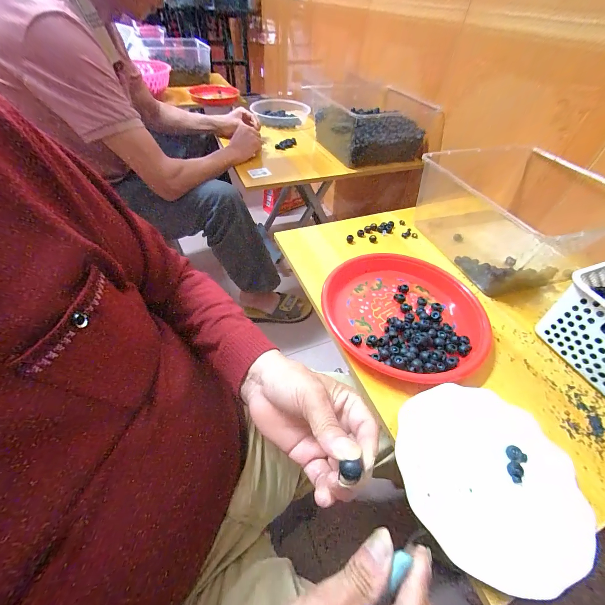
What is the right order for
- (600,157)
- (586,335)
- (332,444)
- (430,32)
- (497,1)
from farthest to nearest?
1. (430,32)
2. (497,1)
3. (600,157)
4. (586,335)
5. (332,444)

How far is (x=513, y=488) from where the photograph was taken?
11.84 inches

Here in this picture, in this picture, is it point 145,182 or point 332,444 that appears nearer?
point 332,444

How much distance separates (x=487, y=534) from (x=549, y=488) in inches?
3.59

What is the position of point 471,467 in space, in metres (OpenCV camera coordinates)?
(0.190, 0.185, 0.315)

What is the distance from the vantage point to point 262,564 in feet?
1.051

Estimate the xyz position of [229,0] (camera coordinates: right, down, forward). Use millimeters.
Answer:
(-414, -1709, 1574)

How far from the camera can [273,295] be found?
42.33 inches

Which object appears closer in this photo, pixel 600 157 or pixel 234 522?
pixel 234 522

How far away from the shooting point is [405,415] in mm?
333

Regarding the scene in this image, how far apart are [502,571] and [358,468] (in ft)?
0.661

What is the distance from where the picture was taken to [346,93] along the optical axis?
0.976 metres

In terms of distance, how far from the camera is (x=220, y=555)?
0.962ft

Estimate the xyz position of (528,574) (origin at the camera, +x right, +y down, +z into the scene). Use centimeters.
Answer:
(19.9, 23.9, 24.7)

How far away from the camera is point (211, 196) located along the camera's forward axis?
701mm

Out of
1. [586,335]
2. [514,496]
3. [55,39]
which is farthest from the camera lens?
[55,39]

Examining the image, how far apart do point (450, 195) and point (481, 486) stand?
672 mm

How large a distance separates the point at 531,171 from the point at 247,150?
0.709 m

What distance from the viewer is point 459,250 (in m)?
0.616

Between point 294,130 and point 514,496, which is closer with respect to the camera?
point 514,496

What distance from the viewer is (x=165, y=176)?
650 millimetres

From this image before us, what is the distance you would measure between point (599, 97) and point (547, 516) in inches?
28.27

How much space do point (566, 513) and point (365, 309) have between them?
31.3cm
